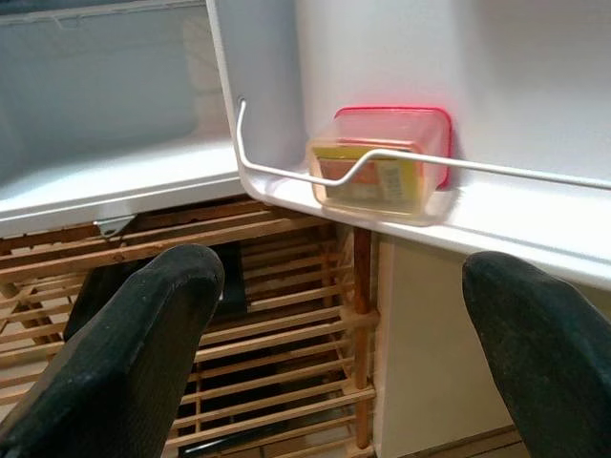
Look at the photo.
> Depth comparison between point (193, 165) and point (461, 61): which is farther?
point (193, 165)
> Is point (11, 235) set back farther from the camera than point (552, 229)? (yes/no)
yes
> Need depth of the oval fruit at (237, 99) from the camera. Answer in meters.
I can't answer that: there isn't an oval fruit in the photo.
